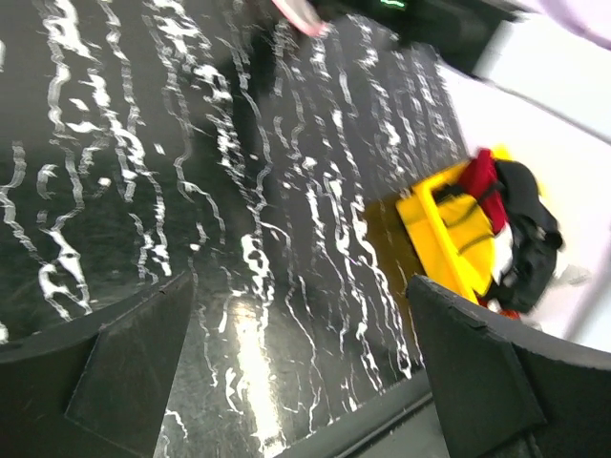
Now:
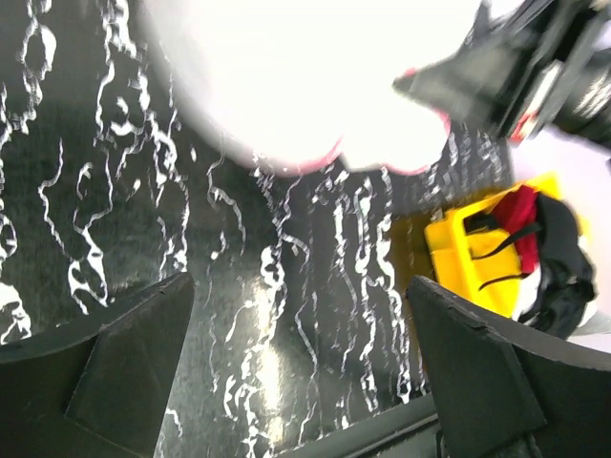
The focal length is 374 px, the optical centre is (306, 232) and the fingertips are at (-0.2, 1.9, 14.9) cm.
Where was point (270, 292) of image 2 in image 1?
[257, 279]
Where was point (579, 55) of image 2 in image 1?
out of view
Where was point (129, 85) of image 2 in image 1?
[80, 81]
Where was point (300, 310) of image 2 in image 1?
[289, 295]
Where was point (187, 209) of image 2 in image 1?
[160, 203]
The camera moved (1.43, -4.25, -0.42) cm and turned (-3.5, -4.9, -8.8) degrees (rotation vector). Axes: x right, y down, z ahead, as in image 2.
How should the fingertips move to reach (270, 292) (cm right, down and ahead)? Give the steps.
Match in image 1: (257, 279)
Lens distortion: small
Without the rotation = (257, 279) rotated by (3.5, 4.9, 8.8) degrees = (285, 250)
Disparity in y = 250 - 292 = -42 px
Pixels from centre = 250 - 232 = 18 px
Depth = (focal length × move down - pixels from centre × move ahead) / disparity = (374 × (-4.25) - 18 × (-0.42)) / (-42) = (-1589.5 - (-7.56)) / (-42) = -1581.94 / (-42) = 37.7 cm
Right of the camera = (x - centre x) × depth / focal length = (270 - 306) × 37.7 / 374 = -3.6 cm
Down from the camera = (y - centre y) × depth / focal length = (292 - 232) × 37.7 / 374 = 6.0 cm
From the fingertips = (right, down, depth) - fingertips = (-3.6, 6.0, 37.7) - (-0.2, 1.9, 14.9) = (-3.4, 4.1, 22.8) cm
Between the fingers? no
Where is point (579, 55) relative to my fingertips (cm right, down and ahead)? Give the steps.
Match in image 1: out of view, so can't triangulate
Estimated depth ≈ 23.1 cm
Right of the camera ≈ 17.1 cm
Down from the camera ≈ -11.1 cm
From the fingertips = (right, down, depth) - fingertips = (17.1, -11.1, 23.1) - (-0.2, 1.9, 14.9) = (17.3, -13.0, 8.2) cm
Between the fingers? no
